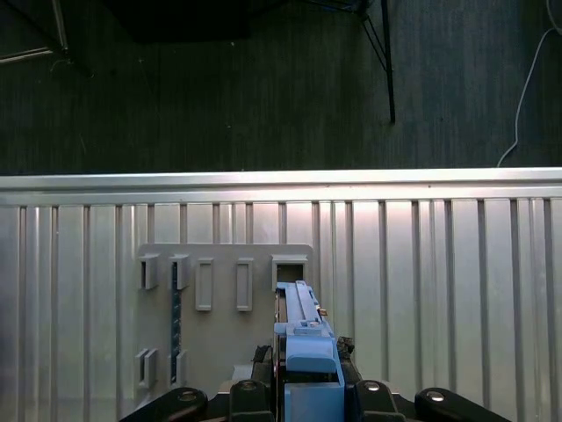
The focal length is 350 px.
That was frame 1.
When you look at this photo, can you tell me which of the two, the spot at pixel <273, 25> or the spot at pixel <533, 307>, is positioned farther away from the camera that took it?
The spot at pixel <273, 25>
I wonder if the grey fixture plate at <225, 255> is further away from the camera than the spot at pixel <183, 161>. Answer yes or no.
No
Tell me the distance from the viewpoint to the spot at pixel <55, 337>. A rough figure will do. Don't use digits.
Forty-one centimetres
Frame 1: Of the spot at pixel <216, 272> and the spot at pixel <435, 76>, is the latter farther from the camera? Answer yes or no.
Yes
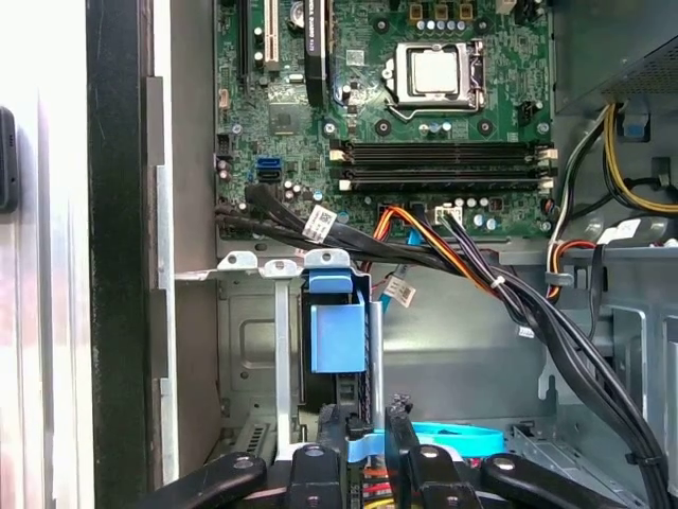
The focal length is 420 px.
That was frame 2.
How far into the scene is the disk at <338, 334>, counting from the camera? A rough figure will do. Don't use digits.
Sixteen centimetres
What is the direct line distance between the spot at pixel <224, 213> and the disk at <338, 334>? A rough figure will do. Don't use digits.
Sixteen centimetres
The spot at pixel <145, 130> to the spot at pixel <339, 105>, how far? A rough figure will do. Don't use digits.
Eighteen centimetres
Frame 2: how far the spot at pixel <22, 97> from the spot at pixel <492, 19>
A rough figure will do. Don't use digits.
Thirty-five centimetres
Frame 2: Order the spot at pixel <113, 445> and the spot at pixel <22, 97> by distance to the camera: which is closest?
The spot at pixel <113, 445>
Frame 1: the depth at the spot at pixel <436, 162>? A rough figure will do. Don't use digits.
One hundred twenty-four centimetres
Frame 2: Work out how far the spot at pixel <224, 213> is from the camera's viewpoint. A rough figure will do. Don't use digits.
Twenty-nine centimetres
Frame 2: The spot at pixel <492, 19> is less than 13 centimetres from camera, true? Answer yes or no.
No
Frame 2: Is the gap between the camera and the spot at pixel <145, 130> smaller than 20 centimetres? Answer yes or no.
Yes
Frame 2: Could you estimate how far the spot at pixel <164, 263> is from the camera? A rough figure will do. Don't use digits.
Fifteen centimetres
